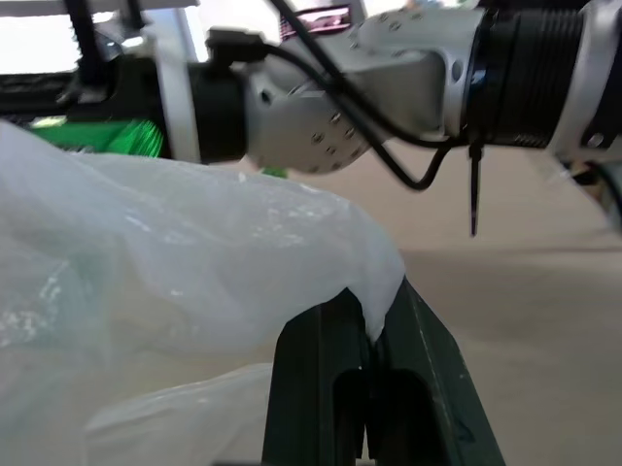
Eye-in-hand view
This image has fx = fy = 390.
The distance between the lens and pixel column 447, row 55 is 0.155 meters.
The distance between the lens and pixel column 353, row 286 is 0.074 meters.
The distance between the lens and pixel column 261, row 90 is 0.163 meters.
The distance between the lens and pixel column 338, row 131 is 0.180 meters.
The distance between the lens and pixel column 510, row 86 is 0.152 meters.
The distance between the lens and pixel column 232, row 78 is 0.161 meters.
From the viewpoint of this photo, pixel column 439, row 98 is 0.166 meters away.
